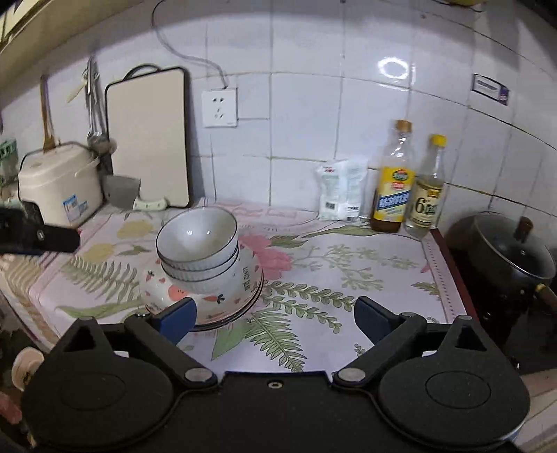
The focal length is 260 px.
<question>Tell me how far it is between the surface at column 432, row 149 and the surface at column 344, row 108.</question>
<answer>22 centimetres</answer>
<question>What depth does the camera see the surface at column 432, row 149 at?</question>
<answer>47 centimetres</answer>
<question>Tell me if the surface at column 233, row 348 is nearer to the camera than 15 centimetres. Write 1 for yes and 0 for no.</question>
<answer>0</answer>
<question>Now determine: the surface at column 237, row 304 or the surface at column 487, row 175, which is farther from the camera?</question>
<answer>the surface at column 487, row 175</answer>
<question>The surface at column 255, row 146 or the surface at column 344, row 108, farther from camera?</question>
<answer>the surface at column 255, row 146</answer>
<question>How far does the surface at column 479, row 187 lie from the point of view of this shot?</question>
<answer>51 centimetres</answer>
